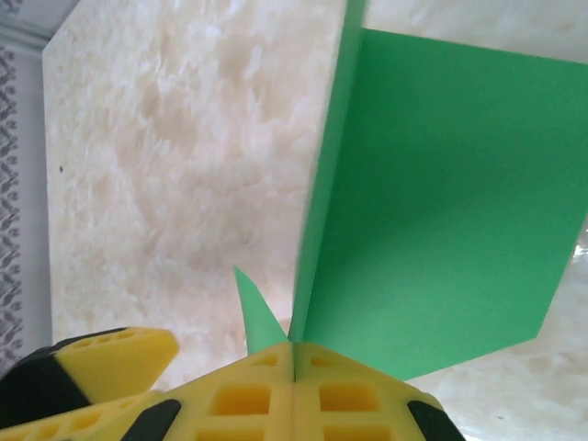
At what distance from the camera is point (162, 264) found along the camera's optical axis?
351 millimetres

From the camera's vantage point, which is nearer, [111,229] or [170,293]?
[170,293]

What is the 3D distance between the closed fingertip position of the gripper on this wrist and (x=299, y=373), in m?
0.021

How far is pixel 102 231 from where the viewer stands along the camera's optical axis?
43.8 cm

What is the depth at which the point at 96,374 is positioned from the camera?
188 millimetres

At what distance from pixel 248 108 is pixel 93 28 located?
1.055ft

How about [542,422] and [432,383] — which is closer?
[542,422]

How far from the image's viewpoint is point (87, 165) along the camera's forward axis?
464mm

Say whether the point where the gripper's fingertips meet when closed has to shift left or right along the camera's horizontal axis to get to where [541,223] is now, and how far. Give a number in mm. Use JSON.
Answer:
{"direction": "right", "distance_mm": 100}

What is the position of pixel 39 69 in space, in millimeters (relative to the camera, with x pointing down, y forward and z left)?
(-252, 581, 414)

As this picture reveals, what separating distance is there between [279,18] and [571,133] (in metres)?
0.195

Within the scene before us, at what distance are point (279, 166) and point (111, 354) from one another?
0.153 m

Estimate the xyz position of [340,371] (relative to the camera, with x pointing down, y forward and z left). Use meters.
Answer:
(0.030, 0.073, -0.009)

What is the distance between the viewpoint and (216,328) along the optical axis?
299 mm

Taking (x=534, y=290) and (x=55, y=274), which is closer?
(x=534, y=290)

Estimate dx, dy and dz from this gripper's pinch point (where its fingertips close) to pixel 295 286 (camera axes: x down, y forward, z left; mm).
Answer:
(7, 153, 0)

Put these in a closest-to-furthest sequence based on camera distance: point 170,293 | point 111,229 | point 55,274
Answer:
point 170,293 → point 111,229 → point 55,274

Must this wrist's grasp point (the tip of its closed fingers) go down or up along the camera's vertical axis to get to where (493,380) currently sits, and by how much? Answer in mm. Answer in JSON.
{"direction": "down", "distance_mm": 38}

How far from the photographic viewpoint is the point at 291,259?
247mm

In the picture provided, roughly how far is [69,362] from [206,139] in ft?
0.631

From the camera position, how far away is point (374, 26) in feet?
0.675

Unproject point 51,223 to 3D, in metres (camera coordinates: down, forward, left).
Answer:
(-0.001, 0.552, 0.374)

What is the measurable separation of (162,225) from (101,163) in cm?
15.8

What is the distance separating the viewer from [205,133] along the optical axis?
30.6 cm

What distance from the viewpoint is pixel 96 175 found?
0.448 metres

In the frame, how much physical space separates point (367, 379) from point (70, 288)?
1.811 feet

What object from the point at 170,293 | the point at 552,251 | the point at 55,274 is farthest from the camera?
the point at 55,274
